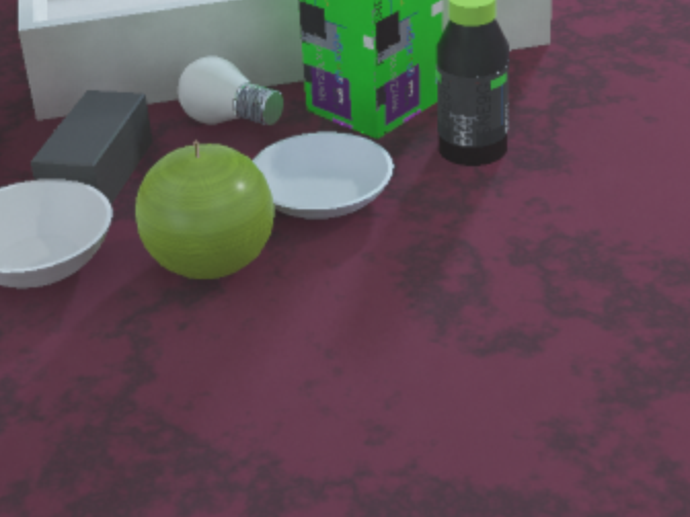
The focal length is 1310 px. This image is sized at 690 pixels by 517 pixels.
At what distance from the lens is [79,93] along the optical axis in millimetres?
962

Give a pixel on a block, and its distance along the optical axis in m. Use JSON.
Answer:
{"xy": [97, 142], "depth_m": 0.852}

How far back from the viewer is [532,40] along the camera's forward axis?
1.017m

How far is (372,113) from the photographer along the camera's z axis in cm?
90.8

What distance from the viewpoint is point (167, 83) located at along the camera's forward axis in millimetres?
973

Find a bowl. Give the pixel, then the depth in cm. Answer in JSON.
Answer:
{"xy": [325, 173], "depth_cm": 87.8}

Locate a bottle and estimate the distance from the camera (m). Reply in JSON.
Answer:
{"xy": [473, 81], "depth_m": 0.845}

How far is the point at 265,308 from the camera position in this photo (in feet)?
2.521
